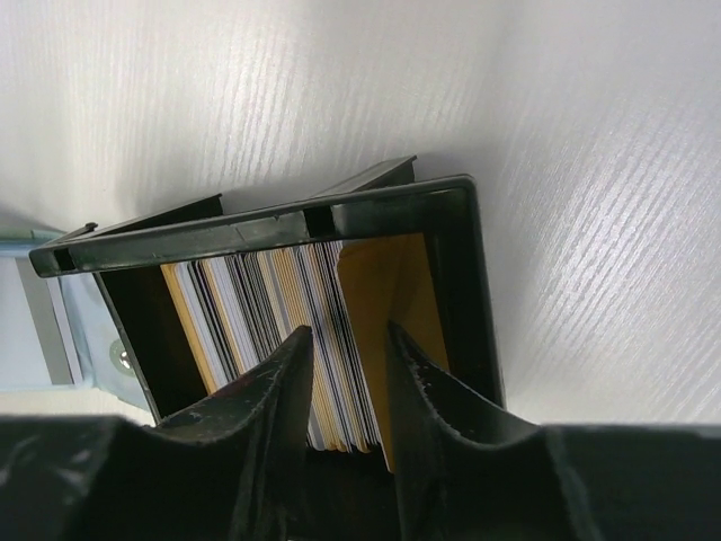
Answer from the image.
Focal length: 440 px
the depth at the spot at pixel (170, 384)? Report lengths in millimetres. -> 178 millimetres
Estimate how far from the lens the spot at pixel (696, 160) is. Report lengths in millimetres. -> 137 millimetres
Next, the distance between the spot at pixel (655, 233) and the spot at pixel (283, 167). Report lengths in millimetres. -> 141 millimetres
Looking at this photo, what's the depth of the spot at pixel (309, 106)? Report lengths in millimetres. -> 173 millimetres
